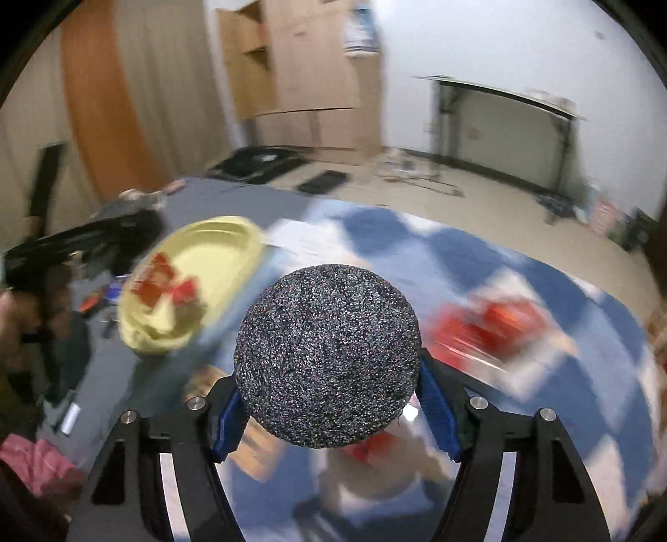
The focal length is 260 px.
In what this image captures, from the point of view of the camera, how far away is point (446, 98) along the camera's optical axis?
137.9 centimetres

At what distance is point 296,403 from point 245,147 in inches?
103.20

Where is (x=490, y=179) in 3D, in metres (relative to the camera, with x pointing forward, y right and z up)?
(1.591, 1.136, 0.770)

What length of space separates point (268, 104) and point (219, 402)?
2546 mm

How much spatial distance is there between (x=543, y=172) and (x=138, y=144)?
3.022 meters

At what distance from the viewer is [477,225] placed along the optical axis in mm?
1219

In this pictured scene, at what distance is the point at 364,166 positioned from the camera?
1830mm

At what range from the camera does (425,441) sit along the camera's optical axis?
0.221 meters

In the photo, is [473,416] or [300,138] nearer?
[473,416]

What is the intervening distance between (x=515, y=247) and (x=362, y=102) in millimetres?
1400

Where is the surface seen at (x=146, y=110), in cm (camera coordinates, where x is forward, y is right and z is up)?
(124.3, -145.4, 131.1)

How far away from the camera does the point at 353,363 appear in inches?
3.33

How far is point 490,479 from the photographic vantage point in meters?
0.043

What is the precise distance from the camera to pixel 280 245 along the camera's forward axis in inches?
18.41

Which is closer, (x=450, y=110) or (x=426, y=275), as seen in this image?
(x=426, y=275)

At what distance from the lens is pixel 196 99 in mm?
1563

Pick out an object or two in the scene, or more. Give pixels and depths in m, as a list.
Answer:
- blue-white checked rug [542, 292]: 0.303 m

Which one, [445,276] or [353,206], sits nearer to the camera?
[445,276]
